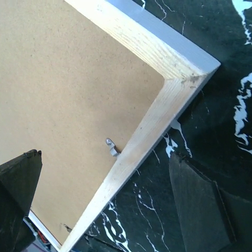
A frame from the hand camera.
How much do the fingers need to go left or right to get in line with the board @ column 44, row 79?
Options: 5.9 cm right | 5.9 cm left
5.9 cm left
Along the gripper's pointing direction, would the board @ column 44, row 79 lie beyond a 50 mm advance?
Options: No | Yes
Yes
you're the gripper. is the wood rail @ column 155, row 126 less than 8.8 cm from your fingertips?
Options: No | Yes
Yes
